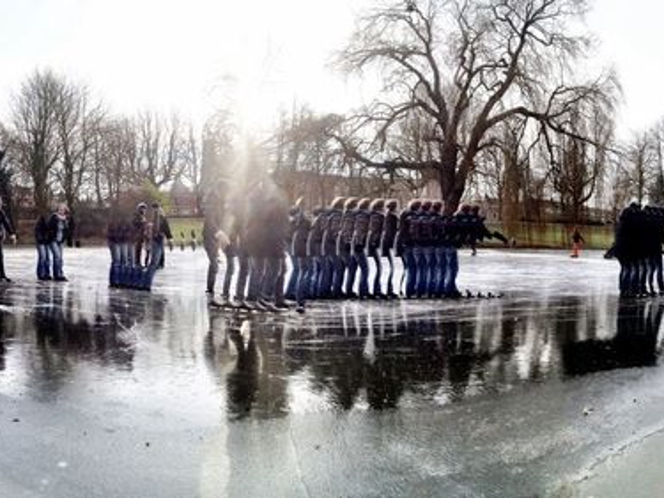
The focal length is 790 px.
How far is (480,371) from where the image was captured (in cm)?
848

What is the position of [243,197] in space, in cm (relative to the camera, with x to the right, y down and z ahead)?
(-151, -88, 1371)

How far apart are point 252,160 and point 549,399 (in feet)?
58.9

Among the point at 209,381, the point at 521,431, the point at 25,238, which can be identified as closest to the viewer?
the point at 521,431

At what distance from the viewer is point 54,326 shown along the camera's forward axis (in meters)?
11.5

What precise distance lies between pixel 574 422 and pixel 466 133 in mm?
27455

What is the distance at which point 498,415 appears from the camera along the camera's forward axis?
6.60 meters

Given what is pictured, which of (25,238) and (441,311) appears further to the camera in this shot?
(25,238)

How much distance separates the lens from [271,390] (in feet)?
24.3

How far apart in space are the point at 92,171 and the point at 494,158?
4232 cm

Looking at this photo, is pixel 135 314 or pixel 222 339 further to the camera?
pixel 135 314

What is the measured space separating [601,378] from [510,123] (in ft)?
77.5

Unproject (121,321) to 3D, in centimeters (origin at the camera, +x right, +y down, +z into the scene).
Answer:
(-317, 110, 1219)

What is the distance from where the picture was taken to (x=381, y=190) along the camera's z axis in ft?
97.5

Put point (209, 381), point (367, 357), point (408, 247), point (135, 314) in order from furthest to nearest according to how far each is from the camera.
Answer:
point (408, 247)
point (135, 314)
point (367, 357)
point (209, 381)

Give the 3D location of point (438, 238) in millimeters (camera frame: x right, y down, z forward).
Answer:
(2262, -226, 16749)

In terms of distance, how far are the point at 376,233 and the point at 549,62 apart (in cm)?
1860

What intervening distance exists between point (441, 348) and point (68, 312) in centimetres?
659

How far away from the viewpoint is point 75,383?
7675 mm

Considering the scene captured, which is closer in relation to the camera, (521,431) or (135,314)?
(521,431)

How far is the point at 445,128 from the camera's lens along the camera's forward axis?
1281 inches

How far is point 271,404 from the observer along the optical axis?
6.87 m

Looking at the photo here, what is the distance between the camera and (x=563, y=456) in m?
5.56
